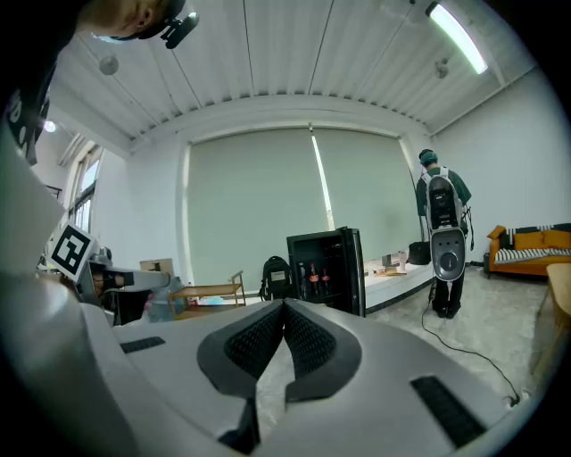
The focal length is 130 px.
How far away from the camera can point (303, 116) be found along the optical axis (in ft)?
4.945

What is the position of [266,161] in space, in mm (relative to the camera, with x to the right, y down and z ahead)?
(-256, -855, 1556)

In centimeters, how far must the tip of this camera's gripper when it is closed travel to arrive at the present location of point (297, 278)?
72.9

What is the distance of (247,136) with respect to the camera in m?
1.563

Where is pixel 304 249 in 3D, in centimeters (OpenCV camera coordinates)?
(14.6, 16.2, 109.4)

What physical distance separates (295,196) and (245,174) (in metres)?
0.666

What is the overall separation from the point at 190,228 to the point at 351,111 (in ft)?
8.885

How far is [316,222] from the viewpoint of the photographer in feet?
5.084

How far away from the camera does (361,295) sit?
99.8cm

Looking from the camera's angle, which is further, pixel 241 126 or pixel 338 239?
pixel 241 126

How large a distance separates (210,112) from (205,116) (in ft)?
0.253

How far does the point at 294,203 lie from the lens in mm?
1544

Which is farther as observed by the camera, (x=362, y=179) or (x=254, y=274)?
(x=362, y=179)

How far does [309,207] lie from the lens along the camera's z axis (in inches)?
61.20

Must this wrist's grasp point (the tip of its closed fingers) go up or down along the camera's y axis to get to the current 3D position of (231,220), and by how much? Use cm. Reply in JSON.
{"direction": "up", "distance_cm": 16.6}

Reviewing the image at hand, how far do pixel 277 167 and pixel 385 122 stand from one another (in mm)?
2024

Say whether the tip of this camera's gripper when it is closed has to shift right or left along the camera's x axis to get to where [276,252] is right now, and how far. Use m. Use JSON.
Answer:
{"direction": "left", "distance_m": 0.114}

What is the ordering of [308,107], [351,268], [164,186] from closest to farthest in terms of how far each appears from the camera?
1. [351,268]
2. [164,186]
3. [308,107]

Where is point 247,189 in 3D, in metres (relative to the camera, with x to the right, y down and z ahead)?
(-0.463, -0.474, 1.515)

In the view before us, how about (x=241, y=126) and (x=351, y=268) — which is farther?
(x=241, y=126)

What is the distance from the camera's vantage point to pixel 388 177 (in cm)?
168.8

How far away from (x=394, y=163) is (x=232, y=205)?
2.541 metres

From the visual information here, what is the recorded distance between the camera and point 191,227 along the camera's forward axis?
1.437 m

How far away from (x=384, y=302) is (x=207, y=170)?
2.757 m

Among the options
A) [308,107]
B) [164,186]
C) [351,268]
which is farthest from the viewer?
[308,107]

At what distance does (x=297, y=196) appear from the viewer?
155.2 cm

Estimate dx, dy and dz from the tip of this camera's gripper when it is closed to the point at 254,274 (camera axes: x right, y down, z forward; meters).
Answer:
(-0.357, 0.452, 1.353)
